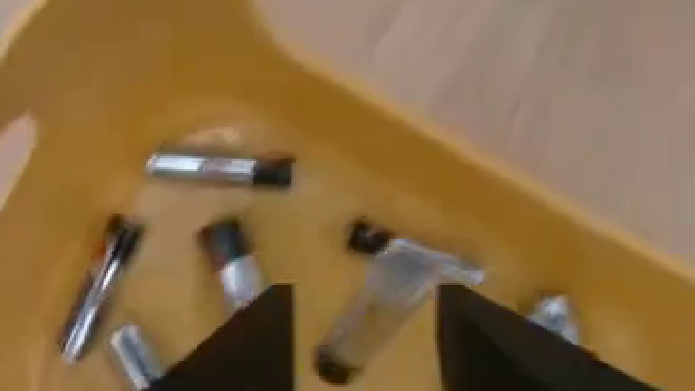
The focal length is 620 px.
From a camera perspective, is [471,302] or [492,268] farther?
[492,268]

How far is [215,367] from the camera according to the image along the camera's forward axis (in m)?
0.07

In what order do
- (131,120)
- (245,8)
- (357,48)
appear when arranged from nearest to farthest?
(245,8), (131,120), (357,48)

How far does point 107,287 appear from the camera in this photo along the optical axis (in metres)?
0.18

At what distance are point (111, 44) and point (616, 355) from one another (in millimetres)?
179

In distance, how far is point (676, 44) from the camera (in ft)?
0.71

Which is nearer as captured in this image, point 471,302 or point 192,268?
point 471,302

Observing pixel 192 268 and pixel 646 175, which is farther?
pixel 646 175

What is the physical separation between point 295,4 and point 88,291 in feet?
0.35

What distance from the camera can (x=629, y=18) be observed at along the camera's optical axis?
0.21 m

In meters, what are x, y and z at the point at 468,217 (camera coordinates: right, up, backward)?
(0.037, -0.007, -0.196)

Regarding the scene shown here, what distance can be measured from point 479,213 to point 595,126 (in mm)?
52

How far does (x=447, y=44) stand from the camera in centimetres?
20.2

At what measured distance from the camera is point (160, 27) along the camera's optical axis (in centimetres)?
14.3

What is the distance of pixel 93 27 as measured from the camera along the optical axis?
126 mm

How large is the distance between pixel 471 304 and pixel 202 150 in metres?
0.11

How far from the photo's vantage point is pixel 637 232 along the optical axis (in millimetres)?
210

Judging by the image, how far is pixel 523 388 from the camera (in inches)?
2.88

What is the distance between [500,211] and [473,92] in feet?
0.13

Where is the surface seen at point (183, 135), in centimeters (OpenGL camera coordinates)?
(-5.1, 1.8, -18.6)

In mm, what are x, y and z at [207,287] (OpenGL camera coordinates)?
(-43, -28, -185)

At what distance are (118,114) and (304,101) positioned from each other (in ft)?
0.17

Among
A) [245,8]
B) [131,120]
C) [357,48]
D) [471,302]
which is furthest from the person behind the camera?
[357,48]
